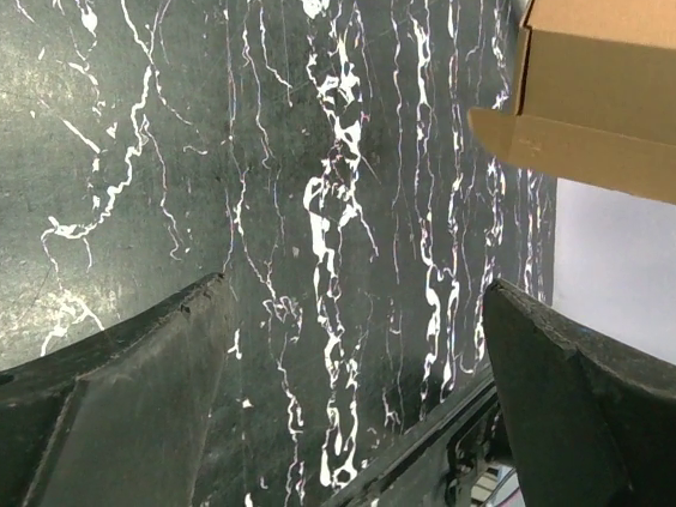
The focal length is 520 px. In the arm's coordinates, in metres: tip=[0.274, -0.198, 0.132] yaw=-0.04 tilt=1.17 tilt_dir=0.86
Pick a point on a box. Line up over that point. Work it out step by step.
Box: pixel (674, 62)
Going straight down, the gripper lands at: (124, 254)
Gap right in the image ≈ 0.193 m
Gap up in the image ≈ 0.093 m
Image right, in the arm's axes = (cos(yaw), sin(yaw)) = (cos(-0.04), sin(-0.04)) = (0.999, -0.040)
Image up, in the arm's axes = (-sin(yaw), cos(yaw)) = (0.040, 0.999)
Move = gap right × image right + gap up × image up = 0.193 × (0.999, -0.040) + 0.093 × (0.040, 0.999) = (0.197, 0.085) m
New position = tip + move = (0.274, -0.198) + (0.197, 0.085) = (0.471, -0.113) m
Length of the move = √(0.197² + 0.085²) = 0.215 m
Lined up to begin with (within 0.02 m)? 0.215 ≥ 0.02, so no
